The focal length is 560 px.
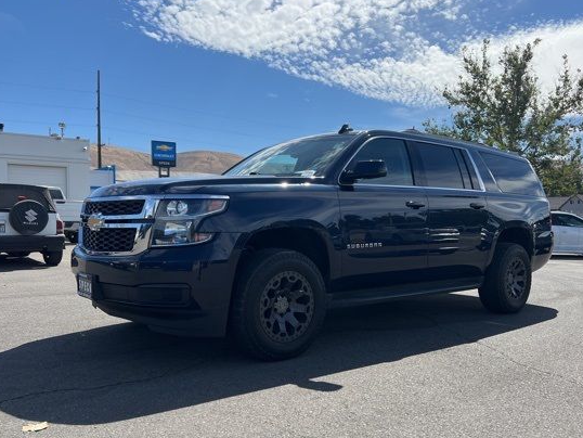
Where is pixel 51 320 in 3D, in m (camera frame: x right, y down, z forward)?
(-2.65, 1.12, 6.19)

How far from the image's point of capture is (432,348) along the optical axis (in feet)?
17.2

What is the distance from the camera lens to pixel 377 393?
3949 millimetres

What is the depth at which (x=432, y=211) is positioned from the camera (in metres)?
5.77

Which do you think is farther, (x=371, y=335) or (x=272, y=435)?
(x=371, y=335)

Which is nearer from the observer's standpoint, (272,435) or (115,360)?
(272,435)

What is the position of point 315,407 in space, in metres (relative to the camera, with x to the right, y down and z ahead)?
(0.16, 1.24, 3.65)

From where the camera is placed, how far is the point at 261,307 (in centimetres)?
440

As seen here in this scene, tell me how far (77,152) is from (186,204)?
3081cm

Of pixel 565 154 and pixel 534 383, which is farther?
pixel 565 154

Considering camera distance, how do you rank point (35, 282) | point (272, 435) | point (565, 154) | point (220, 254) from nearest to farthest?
point (272, 435) < point (220, 254) < point (35, 282) < point (565, 154)

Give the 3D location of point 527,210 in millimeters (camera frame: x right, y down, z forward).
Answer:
(3059, -105, 7224)

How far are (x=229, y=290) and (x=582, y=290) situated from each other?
7561 mm

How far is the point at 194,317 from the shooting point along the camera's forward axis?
4.16 meters

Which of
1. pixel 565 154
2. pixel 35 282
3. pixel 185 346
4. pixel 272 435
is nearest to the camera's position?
pixel 272 435

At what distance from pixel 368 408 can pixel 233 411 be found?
885 millimetres

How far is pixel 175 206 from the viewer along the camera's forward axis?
4.24m

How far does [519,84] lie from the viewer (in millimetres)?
29686

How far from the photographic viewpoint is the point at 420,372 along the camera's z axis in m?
4.46

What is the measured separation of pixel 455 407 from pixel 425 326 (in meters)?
2.49

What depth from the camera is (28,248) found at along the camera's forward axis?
37.7 ft

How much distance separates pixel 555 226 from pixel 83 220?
16.5 metres

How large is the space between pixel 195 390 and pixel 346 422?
1.14m
